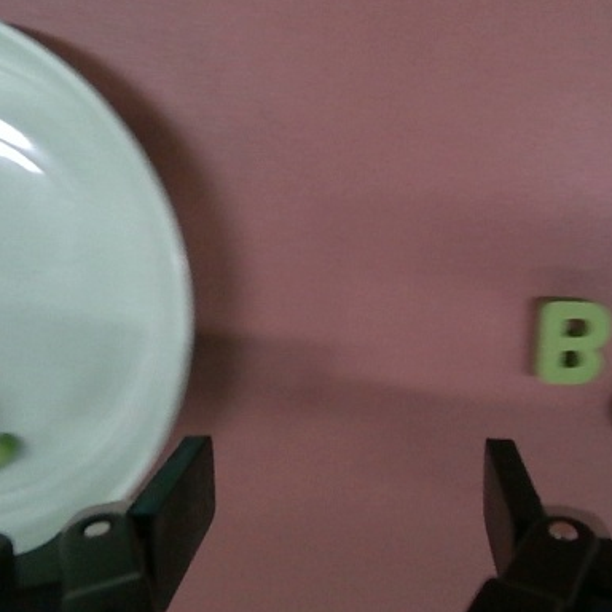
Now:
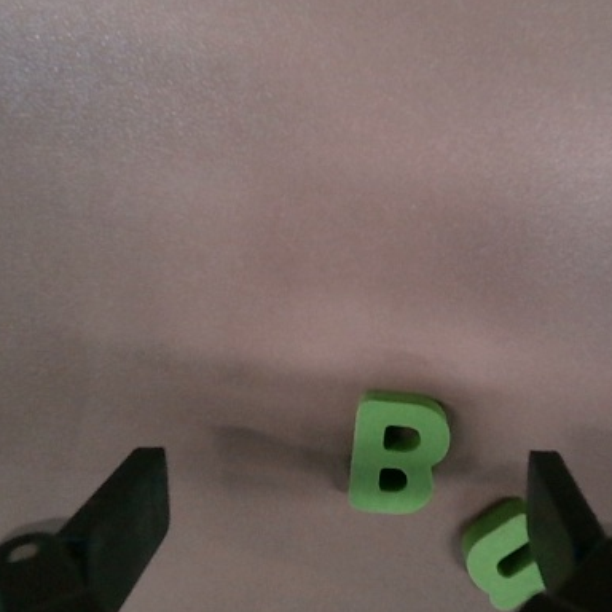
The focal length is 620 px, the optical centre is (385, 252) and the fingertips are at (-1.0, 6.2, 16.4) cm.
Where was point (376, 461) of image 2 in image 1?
[559, 346]
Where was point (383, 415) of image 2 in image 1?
[562, 312]
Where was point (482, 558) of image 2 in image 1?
out of view
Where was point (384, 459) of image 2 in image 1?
[564, 344]
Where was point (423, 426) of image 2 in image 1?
[593, 317]
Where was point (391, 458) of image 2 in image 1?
[569, 343]
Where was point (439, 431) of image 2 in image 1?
[605, 320]
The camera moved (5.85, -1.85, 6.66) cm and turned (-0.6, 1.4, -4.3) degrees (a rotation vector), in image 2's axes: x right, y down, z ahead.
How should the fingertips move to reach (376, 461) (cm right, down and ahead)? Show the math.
Match in image 1: (559, 346)
Lens distortion: small
Corrected for the turn = (559, 346) rotated by (0.6, -1.4, 4.3) degrees = (535, 351)
Parallax in x = 535 - 376 = 159 px
Pixels from centre = 535 - 385 = 150 px
Depth = (focal length × move right - pixels from centre × move ahead) / parallax = (620 × 5.85 - 150 × 6.66) / 159 = (3627 - 999) / 159 = 2628 / 159 = 16.5 cm
Right of the camera = (x - centre x) × depth / focal length = (376 - 385) × 16.5 / 620 = -0.2 cm
Down from the camera = (y - centre y) × depth / focal length = (461 - 252) × 16.5 / 620 = 5.6 cm
Offset = (right, down, depth) - fingertips = (-0.2, 5.6, 16.5) - (-1.0, 6.2, 16.4) = (0.8, -0.6, 0.1) cm
Is that point where the fingertips would close? yes
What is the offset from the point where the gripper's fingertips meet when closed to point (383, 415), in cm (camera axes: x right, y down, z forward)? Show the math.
Match in image 1: (562, 312)
Lens distortion: small
Corrected for the turn = (562, 312) rotated by (0.6, -1.4, 4.3) degrees = (541, 318)
Parallax in x = 541 - 383 = 158 px
Pixels from centre = 541 - 385 = 156 px
Depth = (focal length × move right - pixels from centre × move ahead) / parallax = (620 × 5.85 - 156 × 6.66) / 158 = (3627 - 1038.96) / 158 = 2588.04 / 158 = 16.4 cm
Right of the camera = (x - centre x) × depth / focal length = (383 - 385) × 16.4 / 620 = -0.1 cm
Down from the camera = (y - centre y) × depth / focal length = (415 - 252) × 16.4 / 620 = 4.3 cm
Offset = (right, down, depth) - fingertips = (-0.1, 4.3, 16.4) - (-1.0, 6.2, 16.4) = (0.9, -1.9, 0.0) cm
Is that point where the fingertips would close? no
